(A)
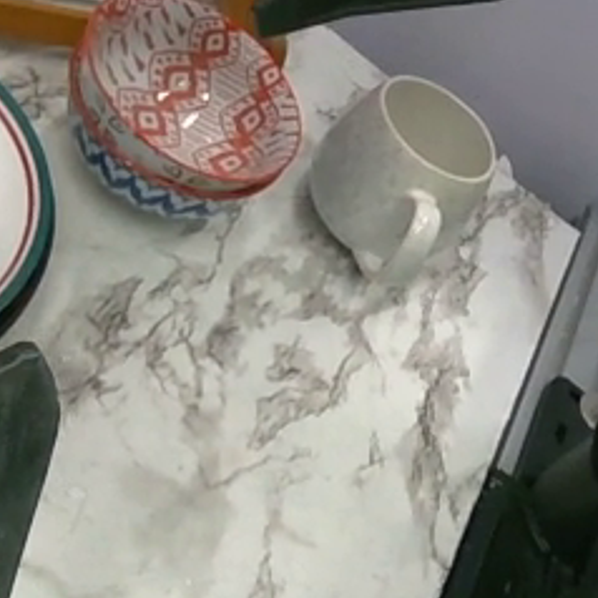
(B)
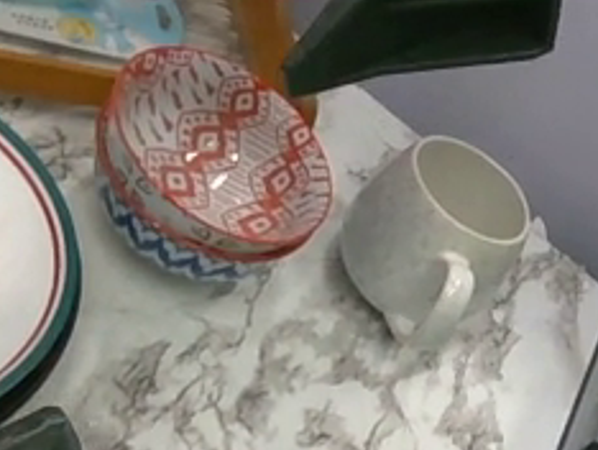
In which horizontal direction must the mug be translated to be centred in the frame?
Left.
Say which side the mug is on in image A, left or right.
Right.
